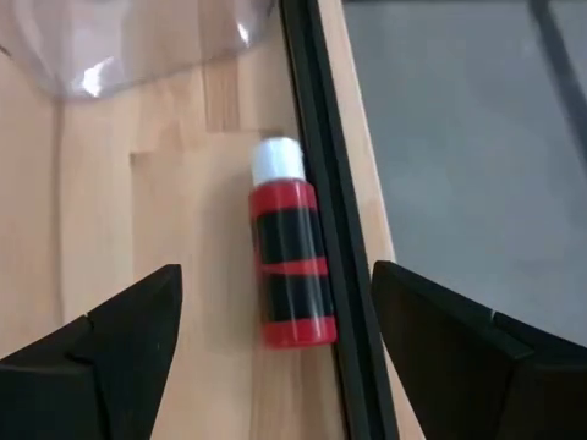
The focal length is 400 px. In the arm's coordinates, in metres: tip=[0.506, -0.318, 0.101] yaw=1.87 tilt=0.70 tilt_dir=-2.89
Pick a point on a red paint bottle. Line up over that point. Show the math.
Red paint bottle: at (292, 274)
Where the gripper would land: (264, 317)
Offset right in the picture ≈ 0.013 m
Offset up in the picture ≈ 0.017 m
Picture right, in the arm's axes = (cos(yaw), sin(yaw)) = (cos(1.87), sin(1.87)) = (-0.295, 0.956)
Picture up, in the arm's axes = (-sin(yaw), cos(yaw)) = (-0.956, -0.295)
Move = offset right × picture right + offset up × picture up = 0.013 × (-0.295, 0.956) + 0.017 × (-0.956, -0.295) = (-0.020, 0.007) m
Goal = tip + move = (0.506, -0.318) + (-0.020, 0.007) = (0.486, -0.311) m
Distance to move = √((-0.020)² + 0.007²) = 0.021 m
Lined up already (within 0.02 m)? 0.021 ≥ 0.02, so no
